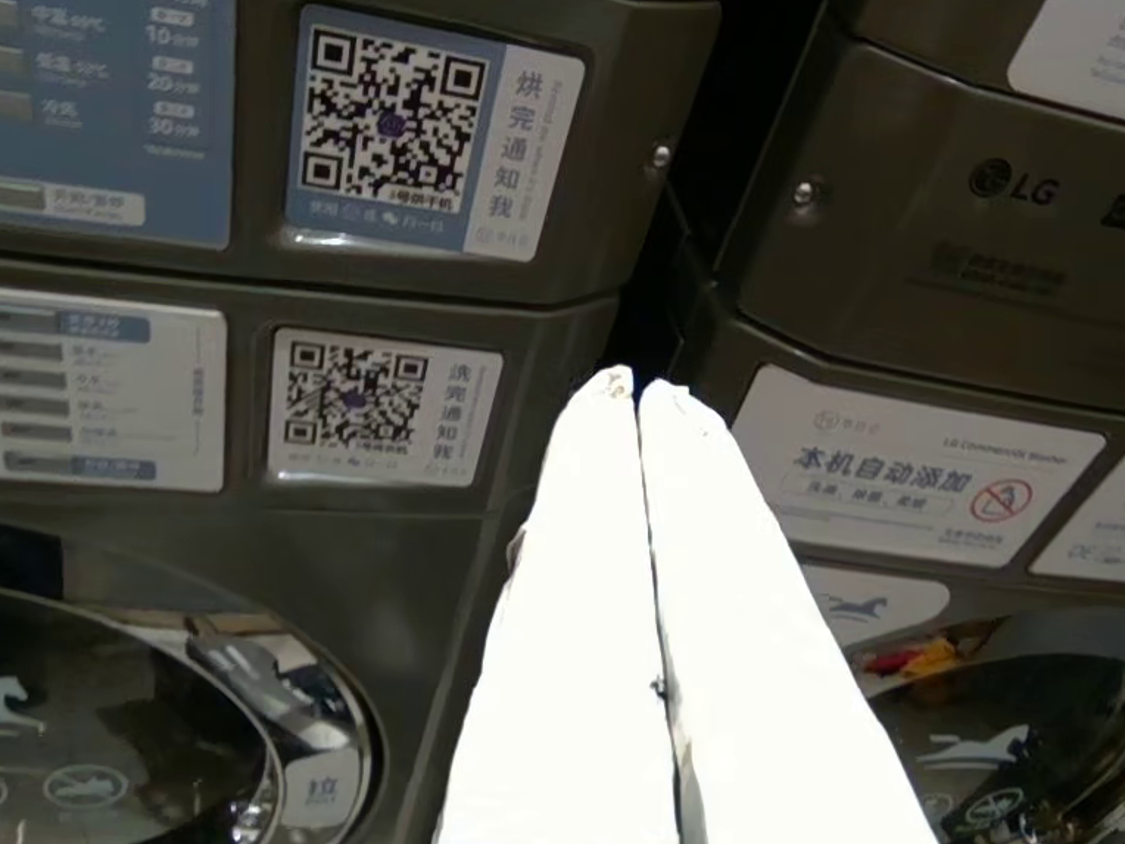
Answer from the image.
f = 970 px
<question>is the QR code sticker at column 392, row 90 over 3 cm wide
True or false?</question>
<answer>True</answer>
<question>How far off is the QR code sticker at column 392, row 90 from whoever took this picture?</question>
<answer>Around 34 cm</answer>
